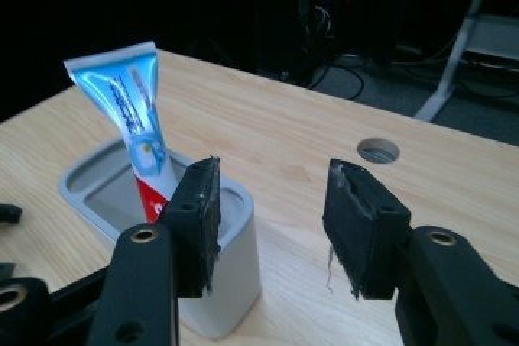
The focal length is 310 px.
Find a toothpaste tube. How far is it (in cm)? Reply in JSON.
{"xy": [113, 76], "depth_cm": 20.7}
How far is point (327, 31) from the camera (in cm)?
181.5
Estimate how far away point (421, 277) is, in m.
0.063
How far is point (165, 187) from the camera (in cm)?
21.6
